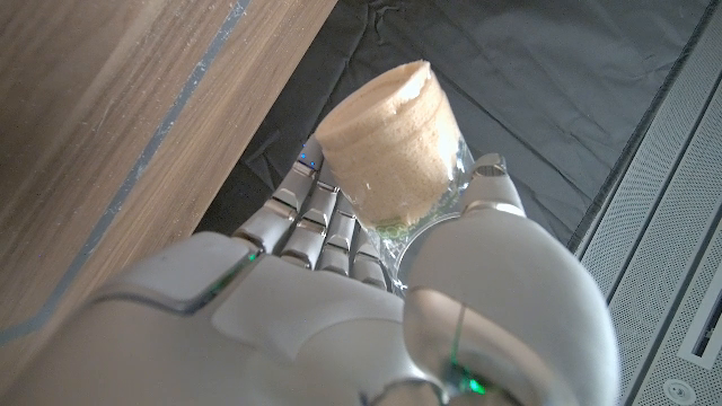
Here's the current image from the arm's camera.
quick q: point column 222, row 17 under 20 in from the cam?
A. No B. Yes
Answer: B
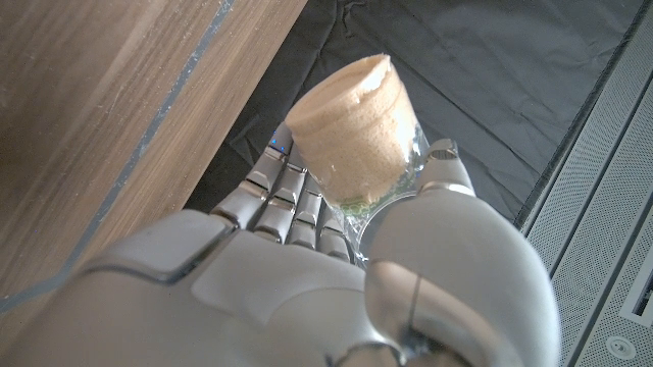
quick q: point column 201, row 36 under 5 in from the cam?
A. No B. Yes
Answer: A
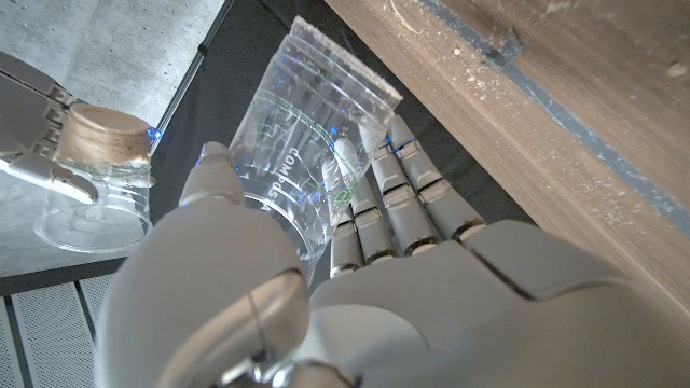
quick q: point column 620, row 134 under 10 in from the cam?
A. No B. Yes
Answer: B
